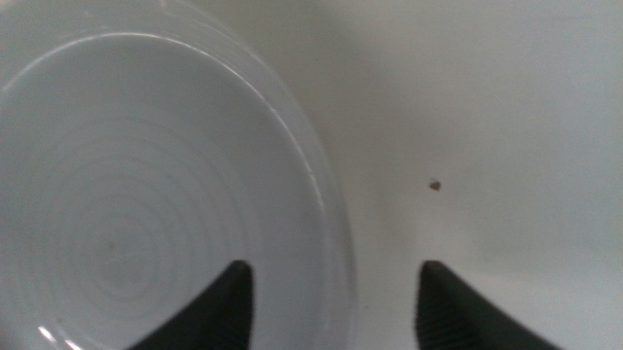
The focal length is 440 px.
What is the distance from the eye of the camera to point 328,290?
0.156 m

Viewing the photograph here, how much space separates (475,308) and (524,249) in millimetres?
58

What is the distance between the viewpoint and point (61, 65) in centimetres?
16.8

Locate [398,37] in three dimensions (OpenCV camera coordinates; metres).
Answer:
(0.028, -0.045, 0.144)

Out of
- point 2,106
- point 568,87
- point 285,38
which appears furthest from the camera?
point 2,106

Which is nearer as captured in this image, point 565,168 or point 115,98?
point 565,168

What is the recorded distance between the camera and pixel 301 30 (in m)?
0.152

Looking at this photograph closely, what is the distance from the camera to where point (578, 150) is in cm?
13.2

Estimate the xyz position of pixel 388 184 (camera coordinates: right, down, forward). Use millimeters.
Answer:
(26, 3, 146)

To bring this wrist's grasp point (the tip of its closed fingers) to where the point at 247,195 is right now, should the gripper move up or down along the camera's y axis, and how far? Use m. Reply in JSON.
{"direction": "up", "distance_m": 0.024}

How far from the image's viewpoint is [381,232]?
149 millimetres

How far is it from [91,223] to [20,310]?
0.053 m

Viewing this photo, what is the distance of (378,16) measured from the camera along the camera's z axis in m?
0.145

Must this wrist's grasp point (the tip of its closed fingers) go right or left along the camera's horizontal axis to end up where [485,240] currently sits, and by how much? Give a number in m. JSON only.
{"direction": "right", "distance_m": 0.048}

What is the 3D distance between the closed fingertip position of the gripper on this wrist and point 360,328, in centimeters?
4.1

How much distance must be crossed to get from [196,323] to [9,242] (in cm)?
14.5

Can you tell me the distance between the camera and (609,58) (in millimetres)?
128

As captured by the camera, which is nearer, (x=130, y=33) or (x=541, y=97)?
(x=541, y=97)

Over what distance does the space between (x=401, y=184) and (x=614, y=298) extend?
0.069 m

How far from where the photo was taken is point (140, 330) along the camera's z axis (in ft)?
0.550

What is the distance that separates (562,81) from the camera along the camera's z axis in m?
0.132

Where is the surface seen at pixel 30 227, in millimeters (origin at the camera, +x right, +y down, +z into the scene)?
(-116, 22, 182)

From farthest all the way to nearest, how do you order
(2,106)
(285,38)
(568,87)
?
(2,106) → (285,38) → (568,87)

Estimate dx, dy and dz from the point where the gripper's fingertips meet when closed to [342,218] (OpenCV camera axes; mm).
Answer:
(4, -16, 34)

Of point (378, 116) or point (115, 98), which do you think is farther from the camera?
point (115, 98)

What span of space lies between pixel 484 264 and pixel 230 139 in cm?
9.4

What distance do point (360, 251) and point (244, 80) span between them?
73mm
